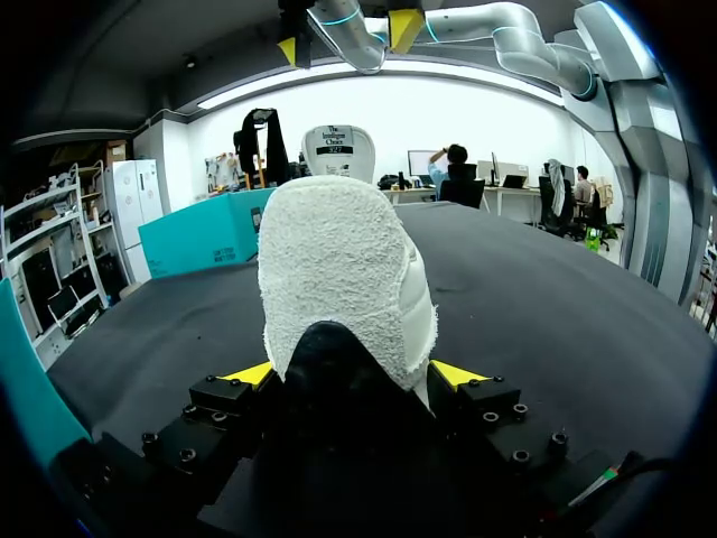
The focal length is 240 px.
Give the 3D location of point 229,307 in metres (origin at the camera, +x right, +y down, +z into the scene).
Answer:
(-0.151, 0.039, 0.251)

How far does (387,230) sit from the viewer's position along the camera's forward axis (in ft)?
0.255

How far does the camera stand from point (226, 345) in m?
0.181

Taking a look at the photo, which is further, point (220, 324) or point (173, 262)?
point (173, 262)

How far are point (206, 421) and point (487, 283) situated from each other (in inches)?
10.58

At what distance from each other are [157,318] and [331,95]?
3414 mm

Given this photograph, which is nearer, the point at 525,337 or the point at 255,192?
the point at 525,337

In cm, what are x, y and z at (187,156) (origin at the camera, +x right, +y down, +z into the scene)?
(-266.2, -187.1, 268.2)

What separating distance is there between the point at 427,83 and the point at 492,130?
46.78 inches

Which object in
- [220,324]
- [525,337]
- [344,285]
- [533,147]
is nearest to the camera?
[344,285]

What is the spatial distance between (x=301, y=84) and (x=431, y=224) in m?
3.360

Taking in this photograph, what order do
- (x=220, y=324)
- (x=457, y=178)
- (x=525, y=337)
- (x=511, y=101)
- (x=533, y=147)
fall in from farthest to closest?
(x=533, y=147) → (x=511, y=101) → (x=457, y=178) → (x=220, y=324) → (x=525, y=337)

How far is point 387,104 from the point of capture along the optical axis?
2596 mm

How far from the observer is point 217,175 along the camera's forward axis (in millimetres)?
2898

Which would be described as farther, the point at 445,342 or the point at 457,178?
the point at 457,178

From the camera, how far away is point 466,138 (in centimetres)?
272.0

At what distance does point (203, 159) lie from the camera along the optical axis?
9.147 ft

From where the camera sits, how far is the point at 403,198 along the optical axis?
105.08 inches

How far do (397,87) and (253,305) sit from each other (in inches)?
138.77

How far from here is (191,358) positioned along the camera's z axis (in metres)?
0.164

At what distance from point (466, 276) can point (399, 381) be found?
0.705ft

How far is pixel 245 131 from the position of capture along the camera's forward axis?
1914 mm

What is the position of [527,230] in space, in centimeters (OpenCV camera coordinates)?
(38.8, -10.1, 43.0)
